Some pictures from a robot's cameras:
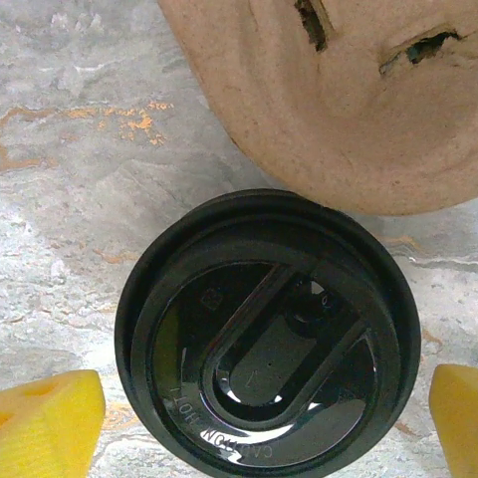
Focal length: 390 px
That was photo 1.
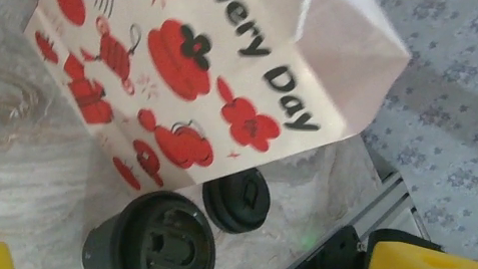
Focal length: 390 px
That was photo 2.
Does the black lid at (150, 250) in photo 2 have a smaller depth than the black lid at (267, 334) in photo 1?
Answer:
No
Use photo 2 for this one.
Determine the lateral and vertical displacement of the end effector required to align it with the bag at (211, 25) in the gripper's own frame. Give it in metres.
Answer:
right by 0.012; up by 0.020
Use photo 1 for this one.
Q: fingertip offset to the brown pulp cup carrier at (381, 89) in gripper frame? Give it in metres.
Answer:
right by 0.030; up by 0.064; forward by 0.041
